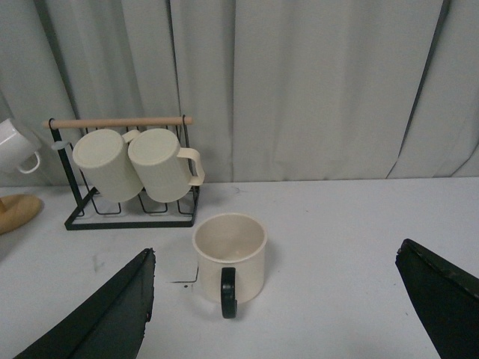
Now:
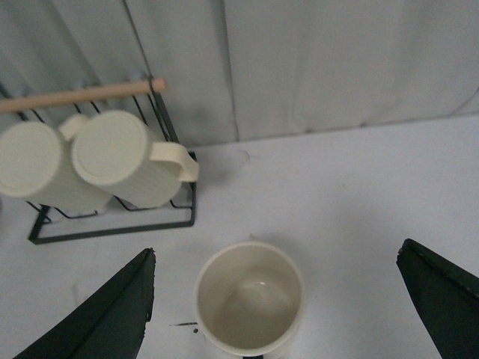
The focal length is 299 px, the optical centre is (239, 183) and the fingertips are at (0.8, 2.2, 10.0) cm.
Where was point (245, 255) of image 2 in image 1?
[230, 226]
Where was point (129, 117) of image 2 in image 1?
[169, 132]
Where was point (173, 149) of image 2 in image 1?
[192, 151]
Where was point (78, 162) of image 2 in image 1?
[131, 151]
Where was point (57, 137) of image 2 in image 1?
[121, 139]
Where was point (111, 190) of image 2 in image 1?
[147, 173]
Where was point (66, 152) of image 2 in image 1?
[124, 148]
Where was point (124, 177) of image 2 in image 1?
[159, 162]
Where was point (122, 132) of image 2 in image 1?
[163, 139]
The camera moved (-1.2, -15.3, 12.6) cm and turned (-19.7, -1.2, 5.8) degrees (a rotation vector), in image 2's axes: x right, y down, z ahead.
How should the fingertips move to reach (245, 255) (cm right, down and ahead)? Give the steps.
Same point in image 1: (230, 226)
Lens distortion: small
Without the rotation = (230, 226) rotated by (19.7, 1.2, -5.8) degrees = (235, 123)
Disparity in y = 123 − 255 = -132 px
Pixels from centre = 123 − 183 = -60 px
Depth = (focal length × move down − pixels from centre × move ahead) ÷ disparity = (299 × (-15.3) − (-60) × 12.6) ÷ (-132) = (-4574.7 − (-756)) ÷ (-132) = -3818.7 ÷ (-132) = 28.9 cm
Right of the camera = (x − centre x) × depth ÷ focal length = (245 − 239) × 28.9 ÷ 299 = 0.6 cm
Down from the camera = (y − centre y) × depth ÷ focal length = (255 − 183) × 28.9 ÷ 299 = 7.0 cm
Offset = (right, down, depth) − fingertips = (0.6, 7.0, 28.9) − (0.8, 2.2, 10.0) = (-0.2, 4.8, 18.9) cm
Is that point where the fingertips would close? no
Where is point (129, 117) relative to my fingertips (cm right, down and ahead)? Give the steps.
Same point in image 1: (169, 132)
Lens distortion: small
Without the rotation = (169, 132) rotated by (19.7, 1.2, -5.8) degrees = (156, 24)
Disparity in y = 24 − 117 = -93 px
Pixels from centre = 24 − 183 = -159 px
Depth = (focal length × move down − pixels from centre × move ahead) ÷ disparity = (299 × (-15.3) − (-159) × 12.6) ÷ (-93) = (-4574.7 − (-2003.4)) ÷ (-93) = -2571.3 ÷ (-93) = 27.6 cm
Right of the camera = (x − centre x) × depth ÷ focal length = (129 − 239) × 27.6 ÷ 299 = -10.2 cm
Down from the camera = (y − centre y) × depth ÷ focal length = (117 − 183) × 27.6 ÷ 299 = -6.1 cm
Offset = (right, down, depth) − fingertips = (-10.2, -6.1, 27.6) − (0.8, 2.2, 10.0) = (-11.0, -8.3, 17.6) cm
Is that point where the fingertips would close? no
